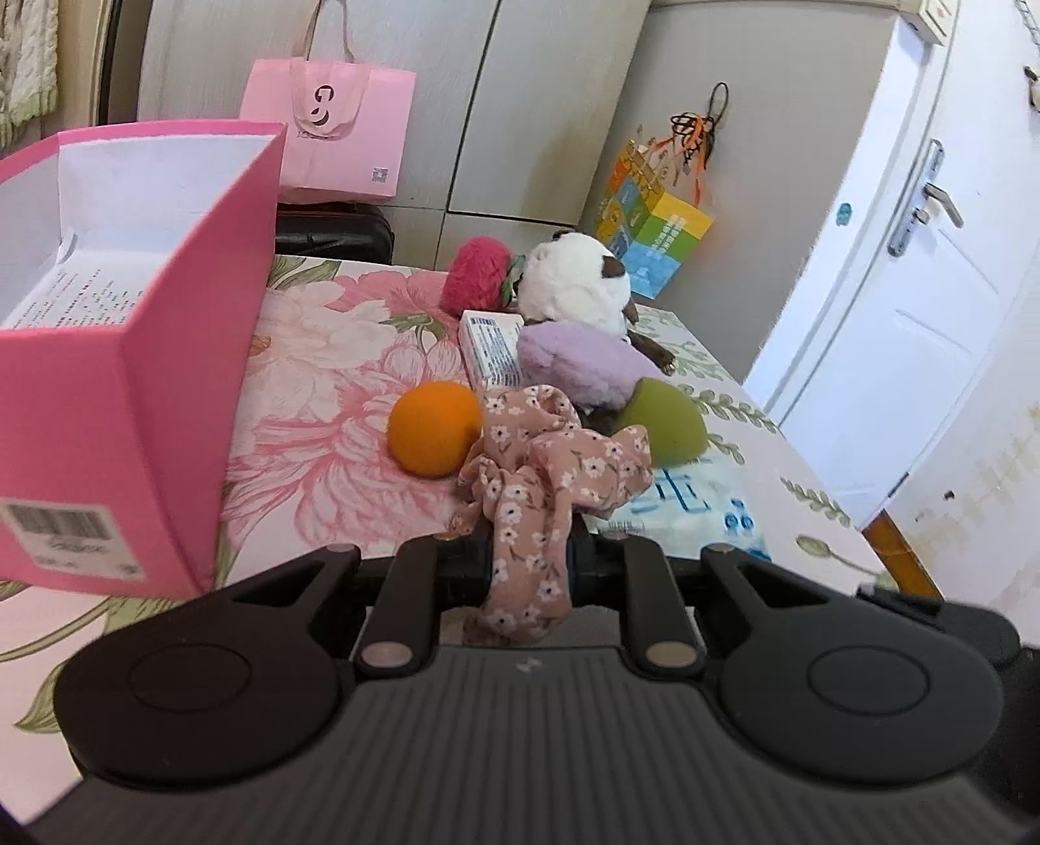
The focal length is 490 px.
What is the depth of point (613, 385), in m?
0.227
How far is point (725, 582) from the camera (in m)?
0.080
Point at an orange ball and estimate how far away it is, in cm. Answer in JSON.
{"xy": [434, 429], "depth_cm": 20.5}
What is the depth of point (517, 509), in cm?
12.0
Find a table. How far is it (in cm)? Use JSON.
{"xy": [325, 481], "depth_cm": 19.2}
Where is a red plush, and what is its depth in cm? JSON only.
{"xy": [478, 273], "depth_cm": 31.3}
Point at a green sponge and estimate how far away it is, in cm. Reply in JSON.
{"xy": [670, 426], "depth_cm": 22.5}
